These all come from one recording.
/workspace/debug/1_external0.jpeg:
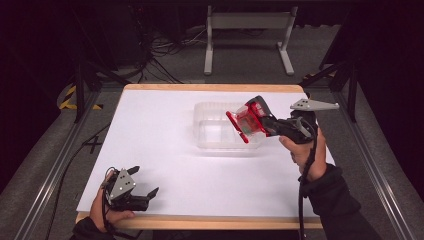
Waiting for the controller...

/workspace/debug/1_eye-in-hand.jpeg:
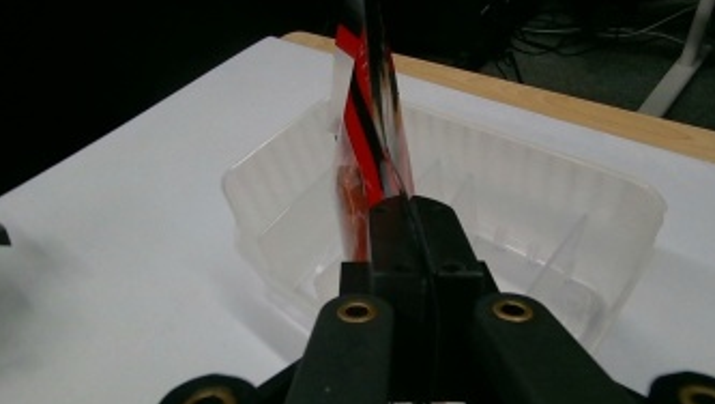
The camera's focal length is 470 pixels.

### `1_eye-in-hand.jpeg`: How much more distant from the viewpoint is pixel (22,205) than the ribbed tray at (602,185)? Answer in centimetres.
22.6

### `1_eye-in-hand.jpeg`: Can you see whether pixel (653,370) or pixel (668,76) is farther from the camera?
pixel (668,76)

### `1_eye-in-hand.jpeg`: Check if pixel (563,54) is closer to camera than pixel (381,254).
Nope.

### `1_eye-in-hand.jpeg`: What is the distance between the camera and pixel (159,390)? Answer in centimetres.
30.9

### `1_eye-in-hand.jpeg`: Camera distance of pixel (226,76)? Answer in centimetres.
60.1

